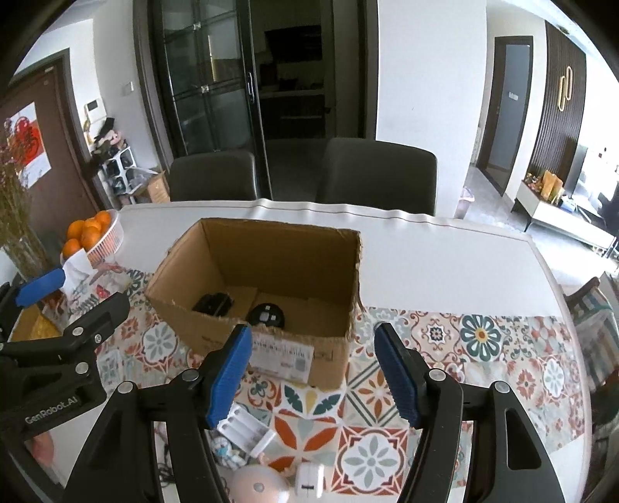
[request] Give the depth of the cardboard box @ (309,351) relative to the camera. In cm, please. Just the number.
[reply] 19.8
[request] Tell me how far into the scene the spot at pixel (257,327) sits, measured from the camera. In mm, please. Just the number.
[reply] 192
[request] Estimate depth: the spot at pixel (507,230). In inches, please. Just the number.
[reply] 20.2
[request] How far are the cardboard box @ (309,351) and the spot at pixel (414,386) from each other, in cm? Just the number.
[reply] 13.5
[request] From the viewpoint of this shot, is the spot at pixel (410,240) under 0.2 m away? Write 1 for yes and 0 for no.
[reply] 0
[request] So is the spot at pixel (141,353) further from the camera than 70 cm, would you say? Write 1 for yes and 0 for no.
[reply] 0
